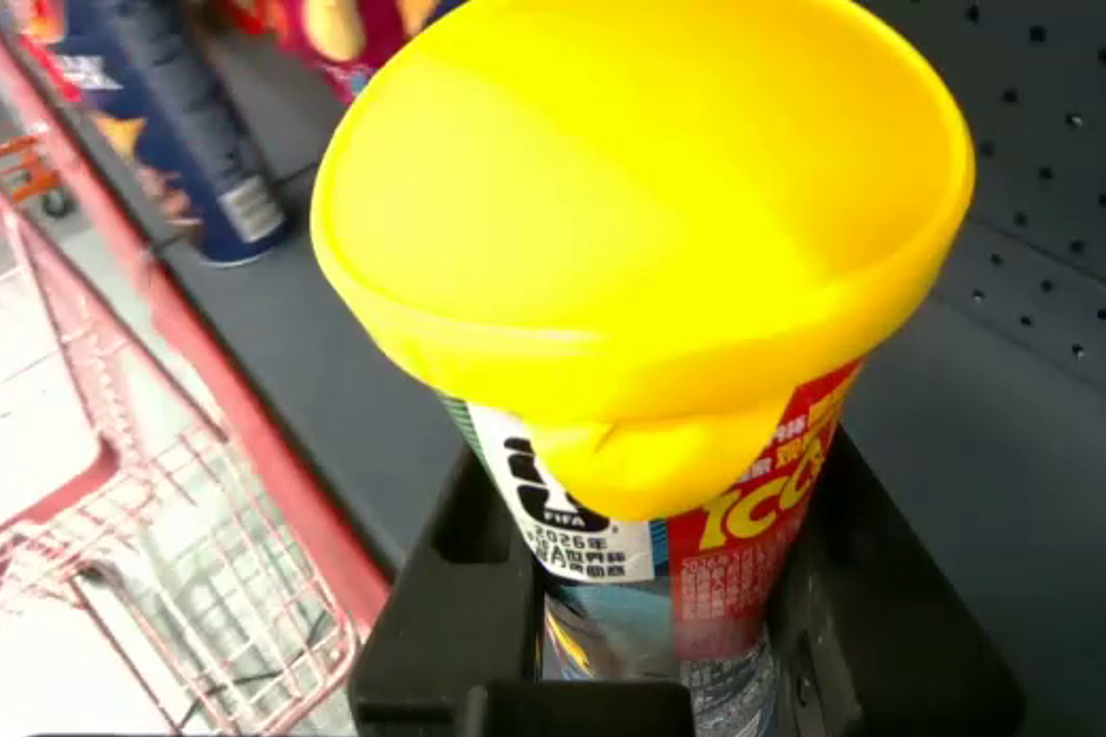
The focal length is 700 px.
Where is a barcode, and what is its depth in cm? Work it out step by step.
Location: (253, 210)
Edge pixels: (238, 187), (267, 234)
Span in pixels = sqrt((267 - 238)^2 + (234 - 187)^2) = 55 px
Actual span ≈ 3.1 cm
Distance from the camera = focal length * actual span / span in pixels = 700 * 3.1 / 55 = 39.5 cm
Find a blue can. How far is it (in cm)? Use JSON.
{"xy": [130, 60], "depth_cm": 32.0}
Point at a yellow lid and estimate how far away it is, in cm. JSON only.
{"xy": [643, 187], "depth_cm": 5.9}
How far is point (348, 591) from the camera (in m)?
0.306
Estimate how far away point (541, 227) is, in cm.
5.9
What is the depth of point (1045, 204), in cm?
30.0
